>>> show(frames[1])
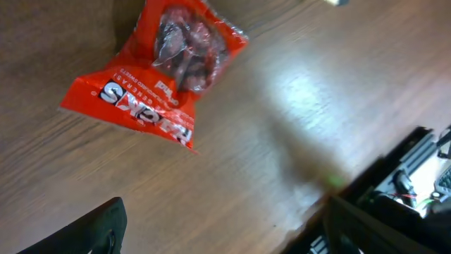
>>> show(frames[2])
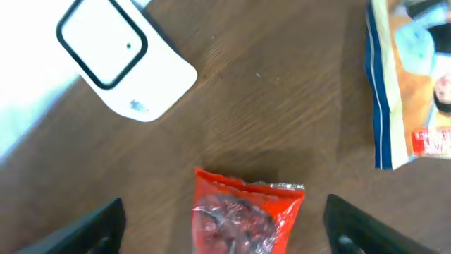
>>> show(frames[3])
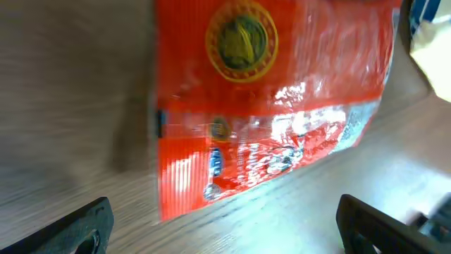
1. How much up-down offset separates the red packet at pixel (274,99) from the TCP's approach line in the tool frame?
38mm up
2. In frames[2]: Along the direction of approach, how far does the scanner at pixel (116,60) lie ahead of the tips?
161mm
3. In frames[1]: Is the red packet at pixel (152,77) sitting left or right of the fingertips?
Left
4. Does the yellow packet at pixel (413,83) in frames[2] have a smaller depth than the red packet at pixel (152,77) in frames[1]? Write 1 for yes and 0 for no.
1
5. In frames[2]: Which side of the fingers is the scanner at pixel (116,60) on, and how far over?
109mm left
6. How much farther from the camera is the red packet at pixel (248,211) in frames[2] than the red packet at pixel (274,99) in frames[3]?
104mm
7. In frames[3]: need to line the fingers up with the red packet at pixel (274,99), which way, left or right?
Right
